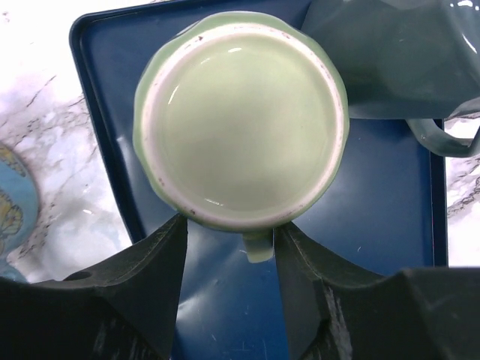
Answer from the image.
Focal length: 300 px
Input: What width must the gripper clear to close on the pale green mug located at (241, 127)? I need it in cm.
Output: approx. 7.8 cm
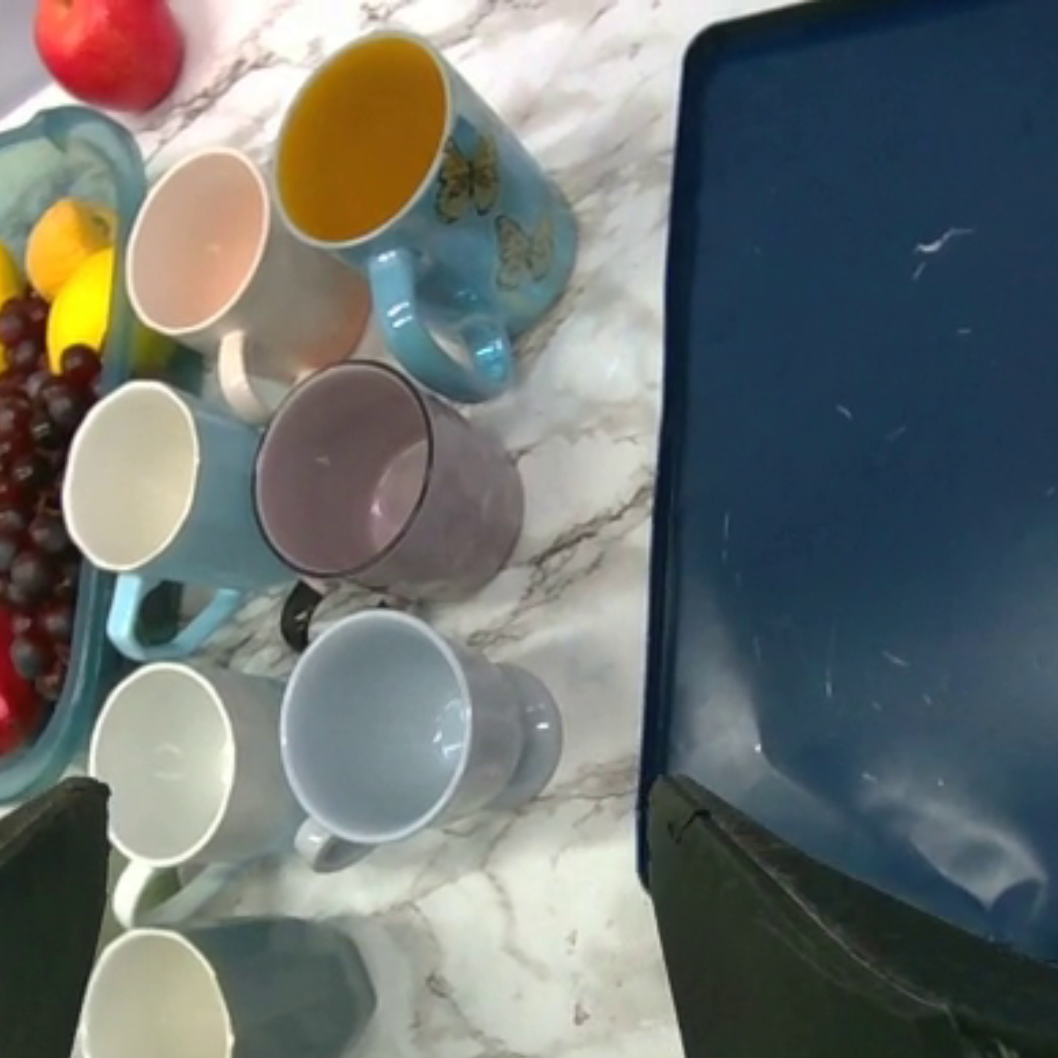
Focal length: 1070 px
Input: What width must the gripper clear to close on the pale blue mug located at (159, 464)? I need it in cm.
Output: approx. 8.2 cm
